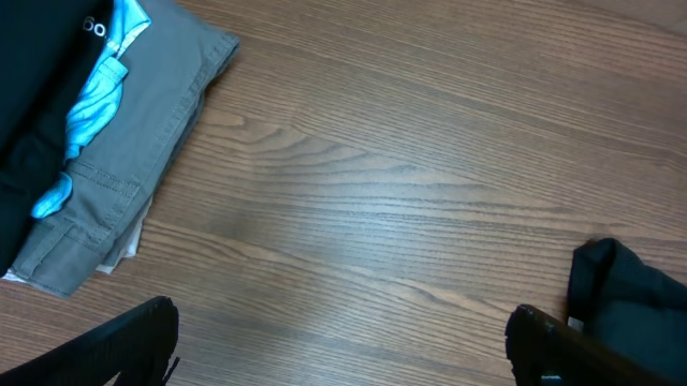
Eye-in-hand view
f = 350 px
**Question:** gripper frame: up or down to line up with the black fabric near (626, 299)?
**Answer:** You'd move down.

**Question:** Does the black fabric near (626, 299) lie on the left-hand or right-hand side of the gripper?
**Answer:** It's right for the black fabric near (626, 299).

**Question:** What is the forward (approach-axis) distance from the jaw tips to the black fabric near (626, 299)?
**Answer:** Close to 7.9 inches.

